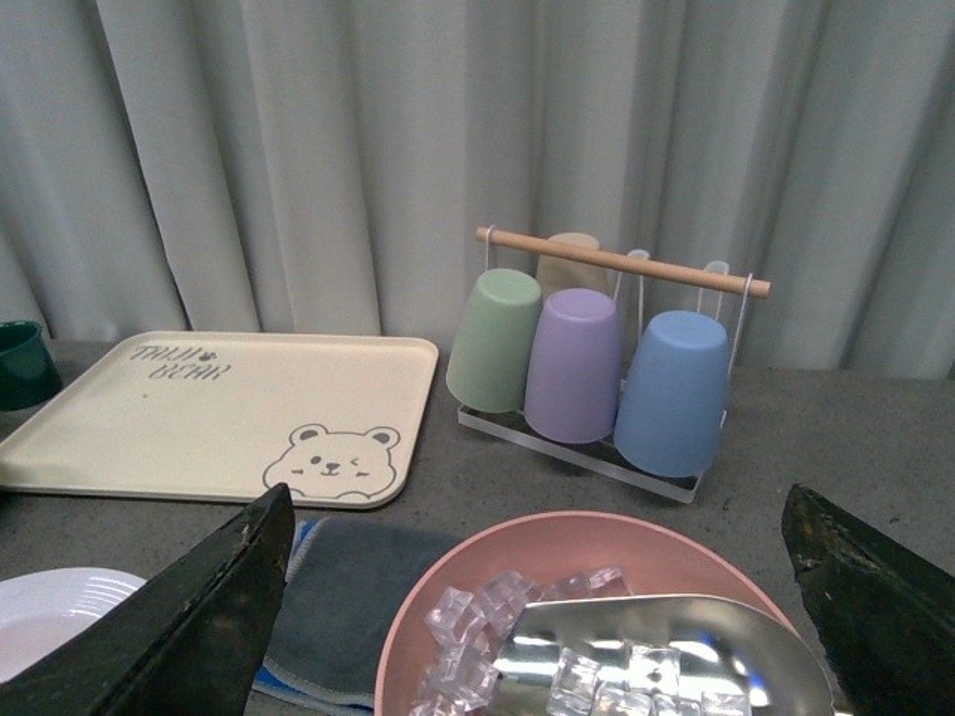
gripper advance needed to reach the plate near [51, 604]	17.8 cm
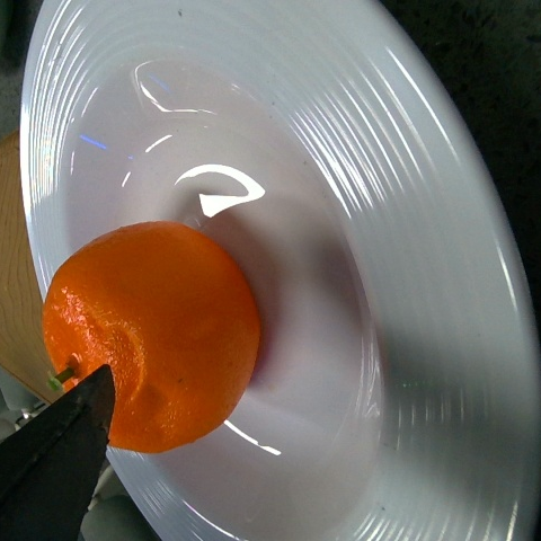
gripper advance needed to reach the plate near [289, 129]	1.6 cm
